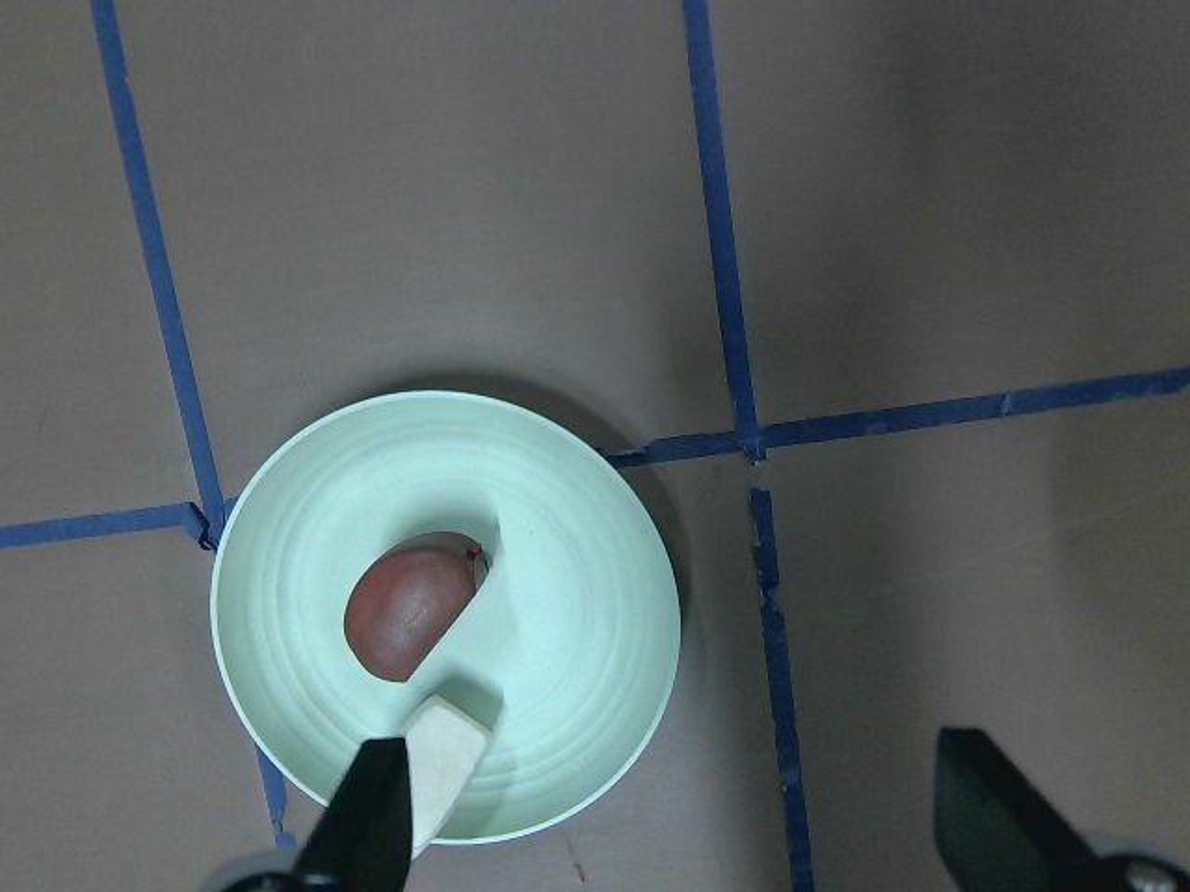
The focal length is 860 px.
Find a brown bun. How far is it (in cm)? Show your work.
Position in the image: (411, 612)
Endpoints: (359, 660), (460, 534)
Span in pixels = √((460 − 359)² + (660 − 534)²) = 161 px
Actual span ≈ 6.8 cm
Distance from the camera = focal length × actual span ÷ span in pixels = 860 × 6.8 ÷ 161 = 36.3 cm
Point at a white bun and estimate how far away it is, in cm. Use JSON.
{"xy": [449, 755], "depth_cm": 38.6}
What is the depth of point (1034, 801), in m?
0.122
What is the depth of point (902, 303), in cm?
37.4
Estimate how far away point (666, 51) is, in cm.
36.7
